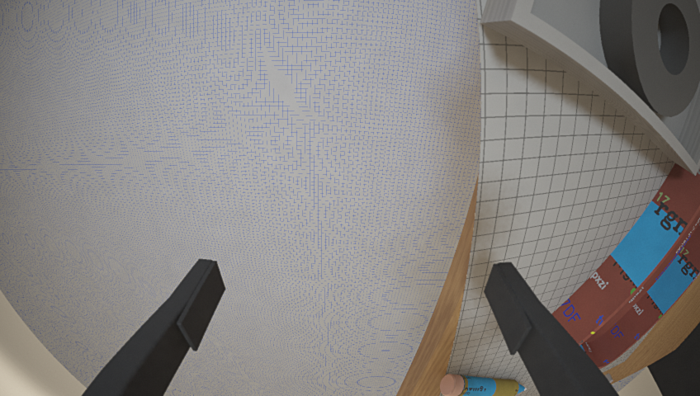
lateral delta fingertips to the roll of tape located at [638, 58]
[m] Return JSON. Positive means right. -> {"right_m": 0.106}
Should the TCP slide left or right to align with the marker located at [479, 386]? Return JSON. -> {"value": "right"}
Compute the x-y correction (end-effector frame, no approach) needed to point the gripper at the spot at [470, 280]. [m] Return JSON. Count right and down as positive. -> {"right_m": 0.062, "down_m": 0.033}
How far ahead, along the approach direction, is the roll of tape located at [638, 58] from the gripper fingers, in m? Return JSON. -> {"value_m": 0.006}
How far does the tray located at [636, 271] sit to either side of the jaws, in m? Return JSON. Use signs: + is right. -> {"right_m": 0.171}
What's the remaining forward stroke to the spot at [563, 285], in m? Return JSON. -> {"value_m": 0.036}
